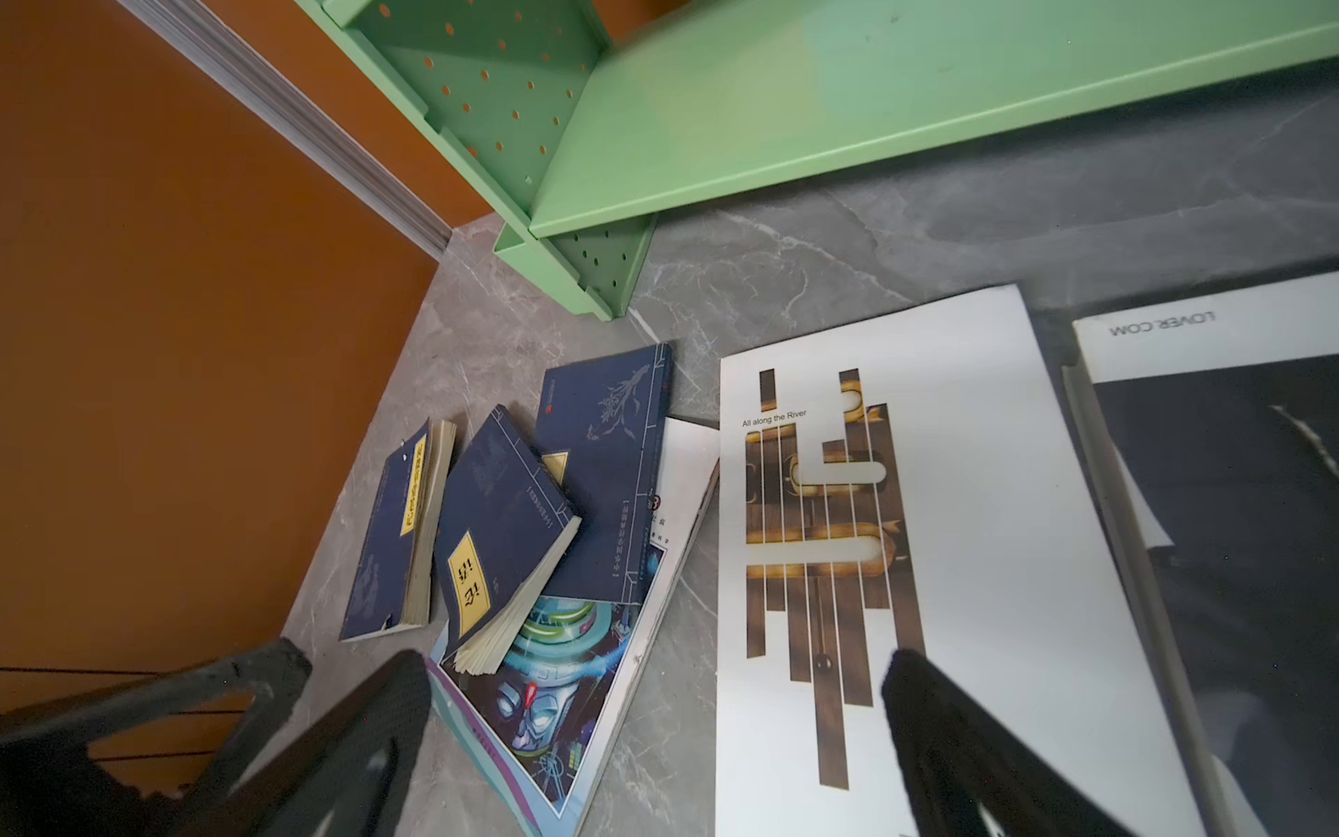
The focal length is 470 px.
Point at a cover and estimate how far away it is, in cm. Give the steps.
Position in the image: (607, 396)
Opposite edges: (582, 597), (608, 356)
Size in the image = sqrt((608 - 582)^2 + (597 - 356)^2) = 242 px
True size: about 18.3 cm
Depth = focal length * true size / size in the image = 470 * 18.3 / 242 = 35.5 cm
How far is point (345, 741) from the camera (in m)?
0.071
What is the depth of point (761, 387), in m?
0.310
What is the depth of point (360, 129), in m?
0.650
